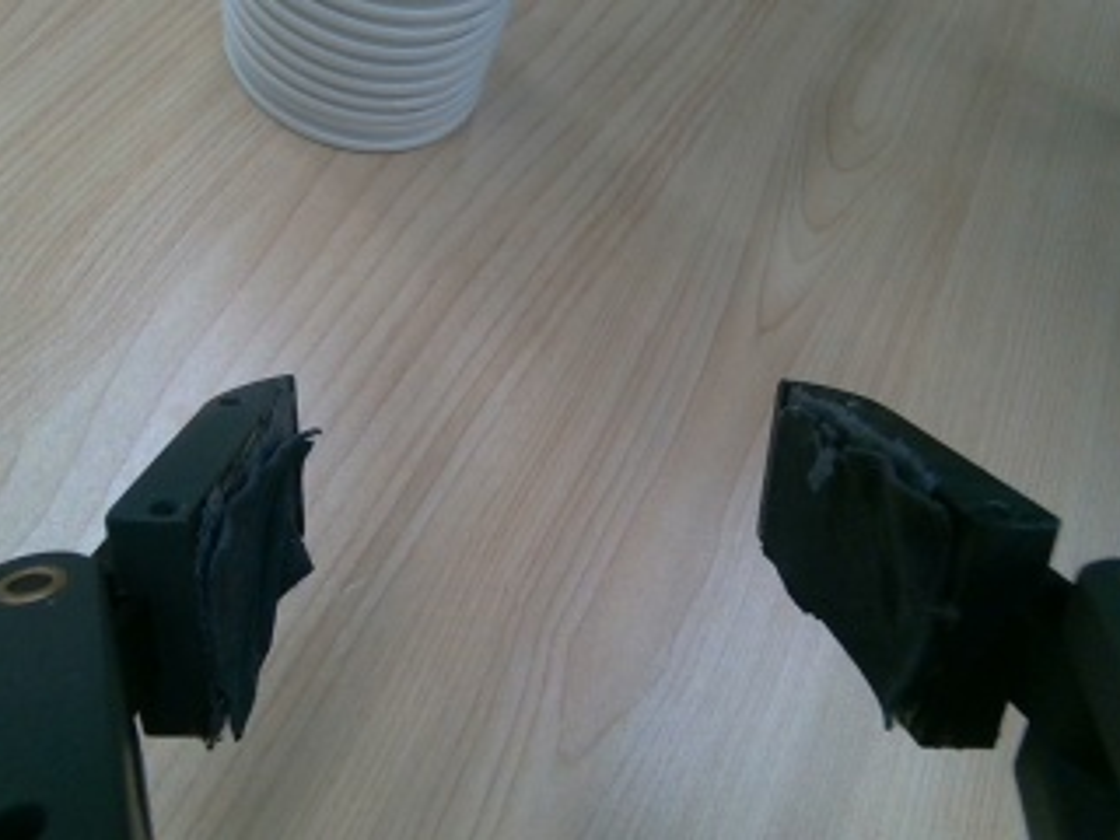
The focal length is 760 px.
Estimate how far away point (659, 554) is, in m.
0.18
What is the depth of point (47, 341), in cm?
16.3
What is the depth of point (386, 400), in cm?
17.8
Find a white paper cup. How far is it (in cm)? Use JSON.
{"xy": [362, 71], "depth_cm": 17.8}
